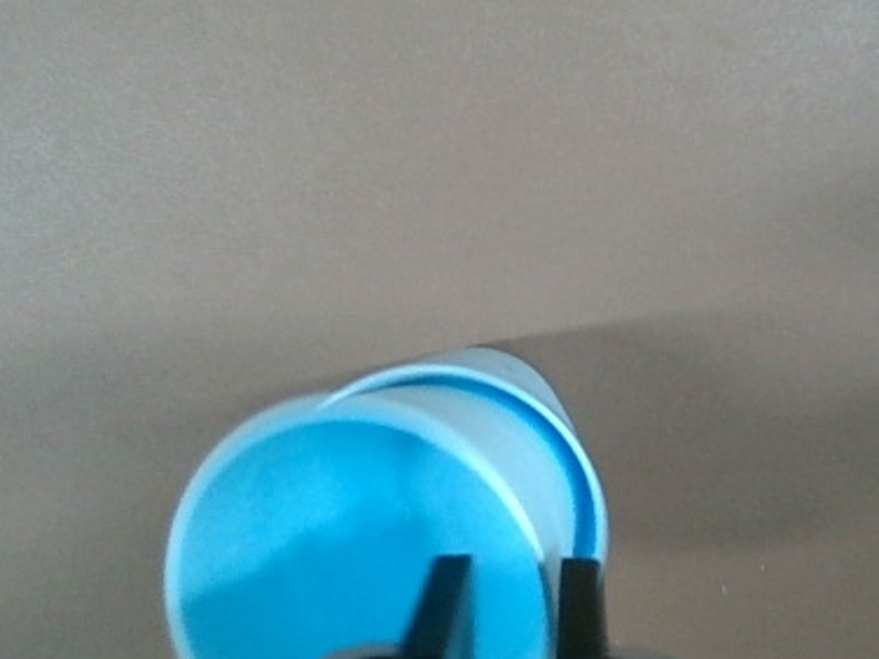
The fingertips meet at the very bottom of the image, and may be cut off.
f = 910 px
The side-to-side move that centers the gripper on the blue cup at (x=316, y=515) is 45 mm left.
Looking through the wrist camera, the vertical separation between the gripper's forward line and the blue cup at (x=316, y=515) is 12 mm up.
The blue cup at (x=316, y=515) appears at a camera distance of 199 mm.
